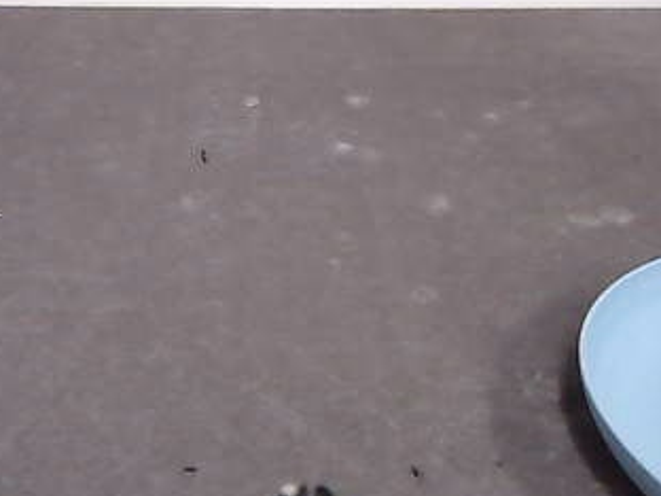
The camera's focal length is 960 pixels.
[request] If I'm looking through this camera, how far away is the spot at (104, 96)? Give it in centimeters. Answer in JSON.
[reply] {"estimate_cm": 58.8}
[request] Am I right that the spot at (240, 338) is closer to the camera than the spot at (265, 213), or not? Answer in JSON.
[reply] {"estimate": true}
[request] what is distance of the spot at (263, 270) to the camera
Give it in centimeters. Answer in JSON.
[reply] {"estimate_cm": 41.6}
